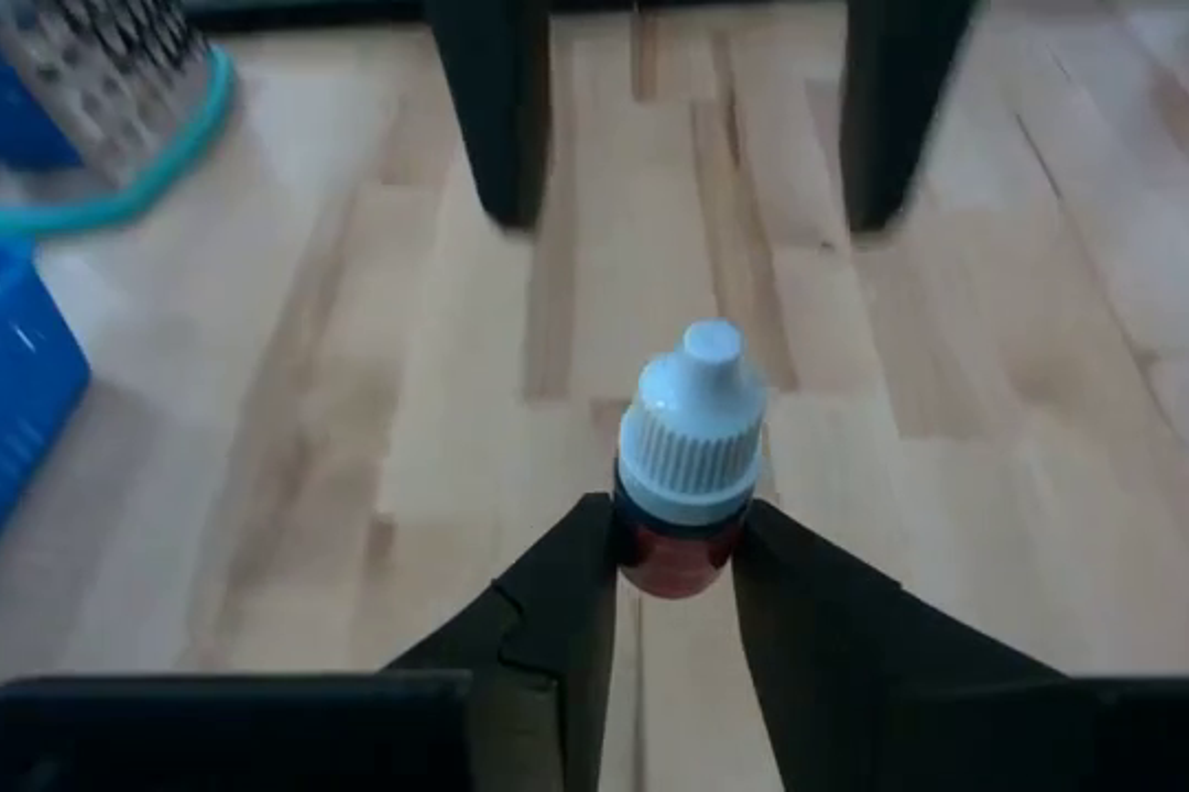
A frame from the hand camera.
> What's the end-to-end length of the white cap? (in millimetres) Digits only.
24
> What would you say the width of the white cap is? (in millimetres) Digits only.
16
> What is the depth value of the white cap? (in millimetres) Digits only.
77
